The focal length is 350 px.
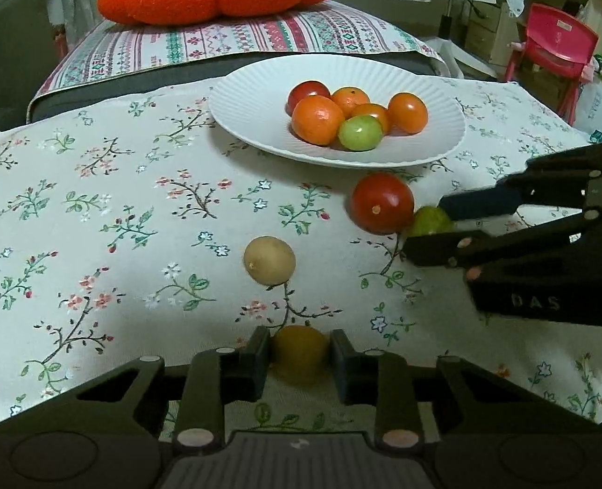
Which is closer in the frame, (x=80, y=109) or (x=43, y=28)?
(x=80, y=109)

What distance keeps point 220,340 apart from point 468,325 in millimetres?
133

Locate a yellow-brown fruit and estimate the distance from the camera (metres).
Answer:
(300, 350), 0.135 metres

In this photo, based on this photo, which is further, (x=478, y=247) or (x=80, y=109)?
(x=80, y=109)

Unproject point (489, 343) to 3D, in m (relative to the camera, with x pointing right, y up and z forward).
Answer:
(0.104, -0.053, 0.166)

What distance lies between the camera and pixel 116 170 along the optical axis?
9.93 inches

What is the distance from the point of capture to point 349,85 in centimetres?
32.5

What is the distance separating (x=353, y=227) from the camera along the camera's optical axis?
21.7cm

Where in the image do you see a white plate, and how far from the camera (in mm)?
(248,114), 266 mm

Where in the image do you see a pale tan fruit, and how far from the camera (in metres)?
[270, 259], 0.180 metres

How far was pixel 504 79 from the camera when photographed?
3.771 ft

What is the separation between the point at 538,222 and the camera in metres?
0.238

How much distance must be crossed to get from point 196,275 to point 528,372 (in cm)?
19.5

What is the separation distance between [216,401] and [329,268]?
0.131 m

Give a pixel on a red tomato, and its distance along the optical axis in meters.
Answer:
(381, 203), 0.203 meters

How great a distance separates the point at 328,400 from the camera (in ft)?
0.483

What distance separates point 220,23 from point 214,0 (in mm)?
47

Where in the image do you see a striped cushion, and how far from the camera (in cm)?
[234, 39], 35.4 cm

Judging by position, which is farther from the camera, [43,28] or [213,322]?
[43,28]

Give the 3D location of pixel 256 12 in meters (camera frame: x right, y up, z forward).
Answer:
(-0.055, 0.287, 0.359)

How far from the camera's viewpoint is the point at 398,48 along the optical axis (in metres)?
0.399

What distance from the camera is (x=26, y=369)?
13.8cm
